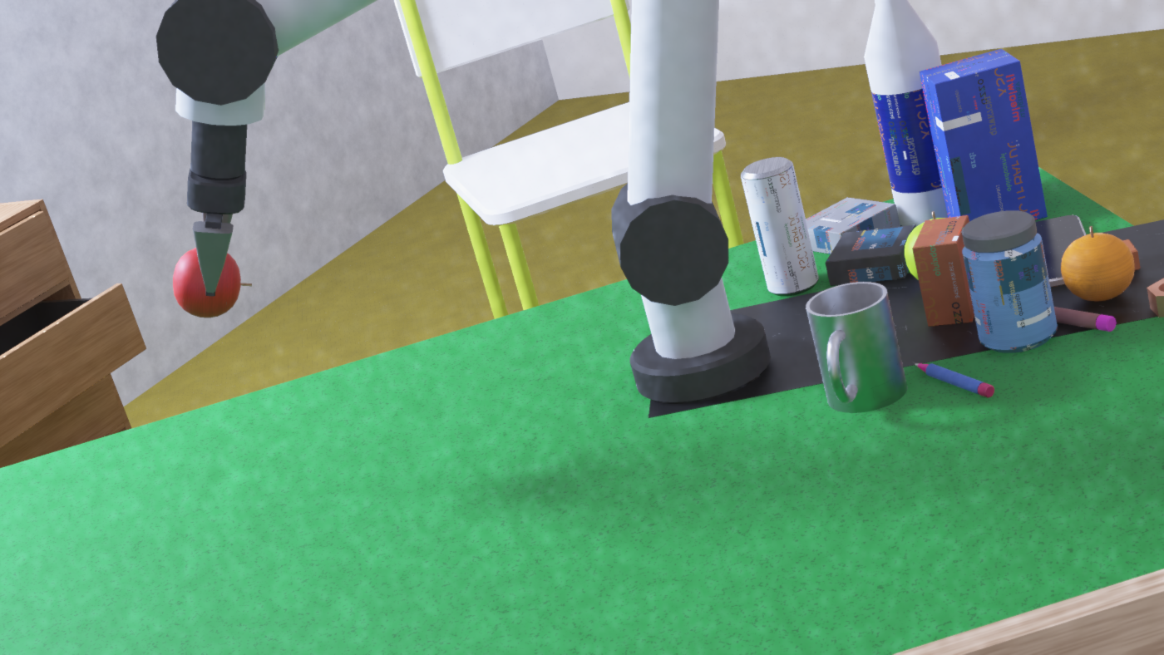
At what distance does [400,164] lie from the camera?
4.88m

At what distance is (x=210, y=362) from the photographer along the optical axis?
162.22 inches

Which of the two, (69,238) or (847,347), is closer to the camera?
(847,347)

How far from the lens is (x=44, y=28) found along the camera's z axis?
12.602ft

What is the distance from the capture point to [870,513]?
4.524 feet

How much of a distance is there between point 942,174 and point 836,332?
1.407 ft

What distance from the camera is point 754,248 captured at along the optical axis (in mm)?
1989

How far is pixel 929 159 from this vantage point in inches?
73.99

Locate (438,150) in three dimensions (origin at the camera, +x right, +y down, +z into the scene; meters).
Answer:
(-0.400, -0.495, 5.029)

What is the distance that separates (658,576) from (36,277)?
182.3 centimetres

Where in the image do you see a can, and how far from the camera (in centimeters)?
[780,226], 179.9 centimeters

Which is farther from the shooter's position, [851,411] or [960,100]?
[960,100]

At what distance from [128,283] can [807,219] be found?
2.43 metres

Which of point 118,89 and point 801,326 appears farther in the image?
point 118,89

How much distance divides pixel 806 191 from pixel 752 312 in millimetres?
2373

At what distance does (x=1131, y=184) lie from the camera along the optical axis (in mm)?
3658

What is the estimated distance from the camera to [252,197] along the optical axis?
4.38 metres

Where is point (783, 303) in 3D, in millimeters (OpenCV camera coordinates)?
(203, -24, 1816)
